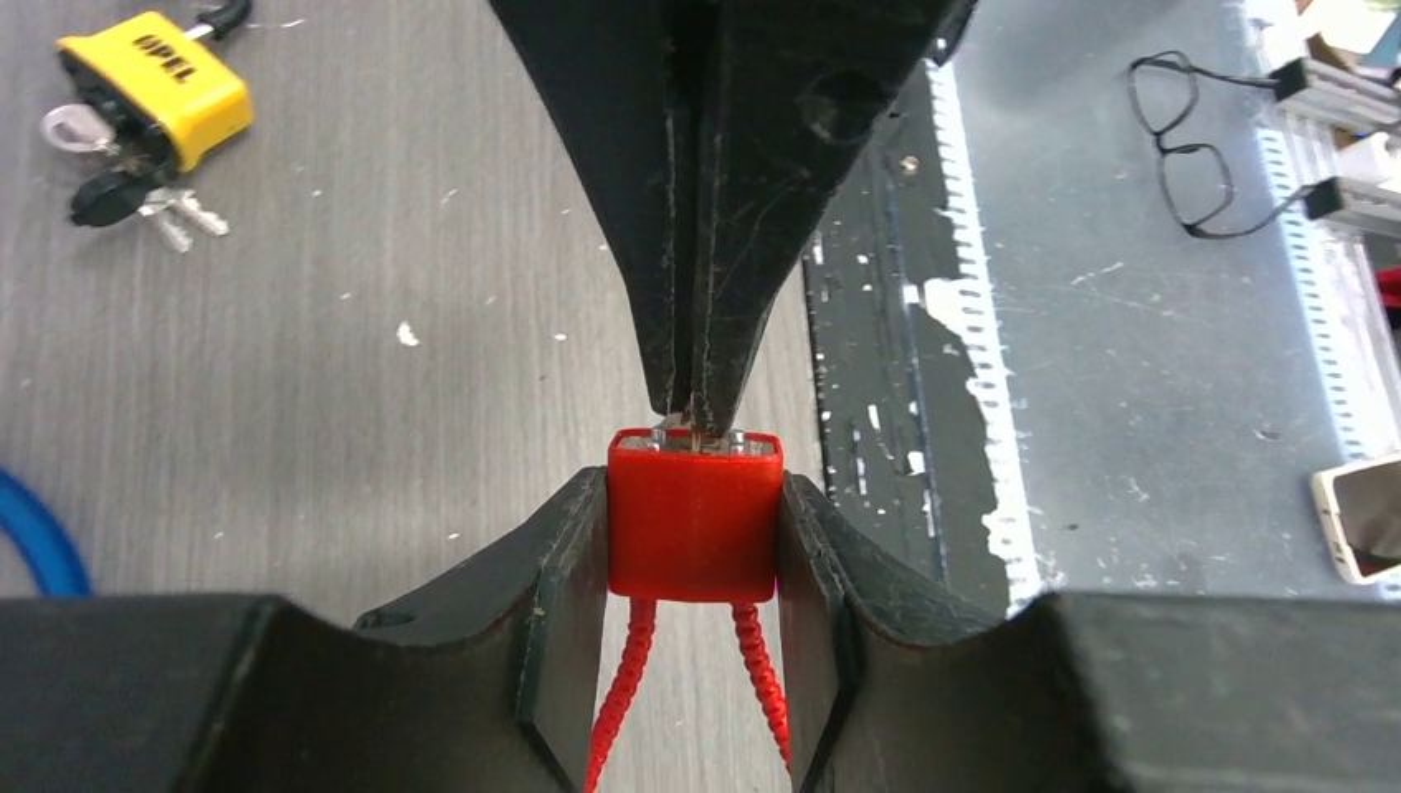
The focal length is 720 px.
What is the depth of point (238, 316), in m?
0.266
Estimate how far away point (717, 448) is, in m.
0.134
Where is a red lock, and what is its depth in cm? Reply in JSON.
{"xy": [693, 491], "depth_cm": 13.2}
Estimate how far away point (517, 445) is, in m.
0.297
